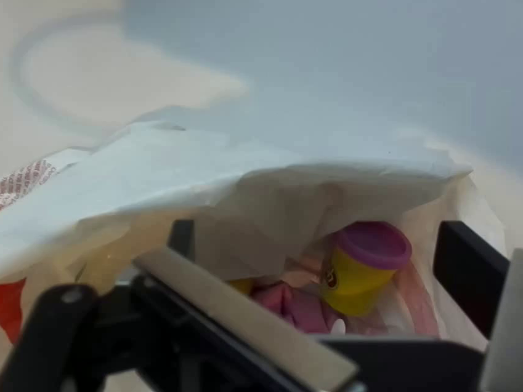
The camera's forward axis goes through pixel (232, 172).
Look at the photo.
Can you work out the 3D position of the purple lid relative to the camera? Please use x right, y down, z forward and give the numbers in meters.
(0.083, 0.040, 0.269)
